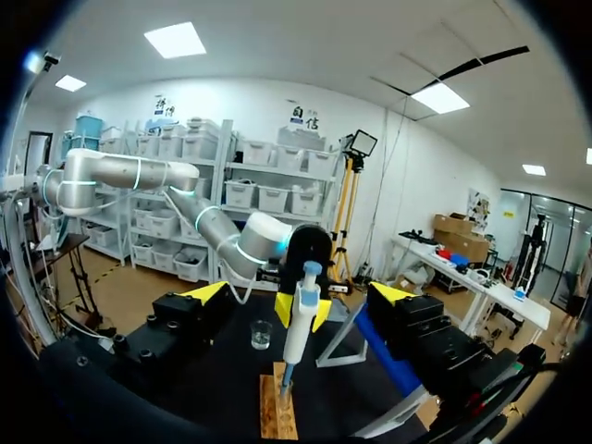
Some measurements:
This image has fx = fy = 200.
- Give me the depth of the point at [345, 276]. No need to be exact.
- 264 cm.
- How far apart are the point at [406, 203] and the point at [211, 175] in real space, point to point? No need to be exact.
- 277 cm.
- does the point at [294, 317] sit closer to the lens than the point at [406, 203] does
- Yes.
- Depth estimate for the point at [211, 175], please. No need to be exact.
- 210 cm.
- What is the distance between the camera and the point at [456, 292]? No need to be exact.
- 232 cm.
